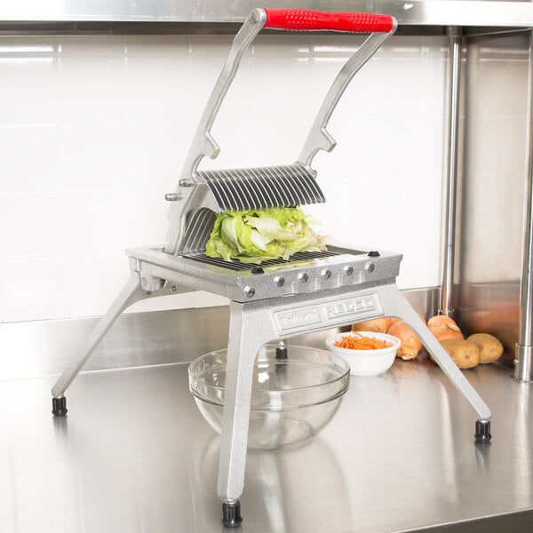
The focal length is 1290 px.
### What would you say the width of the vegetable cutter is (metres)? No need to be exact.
0.4 m.

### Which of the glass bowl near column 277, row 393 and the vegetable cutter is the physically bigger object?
The vegetable cutter.

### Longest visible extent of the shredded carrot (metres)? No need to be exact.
0.1 m.

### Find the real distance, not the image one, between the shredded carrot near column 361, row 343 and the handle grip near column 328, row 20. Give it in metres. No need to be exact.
0.7 m.

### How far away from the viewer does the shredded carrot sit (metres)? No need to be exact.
2.2 m.

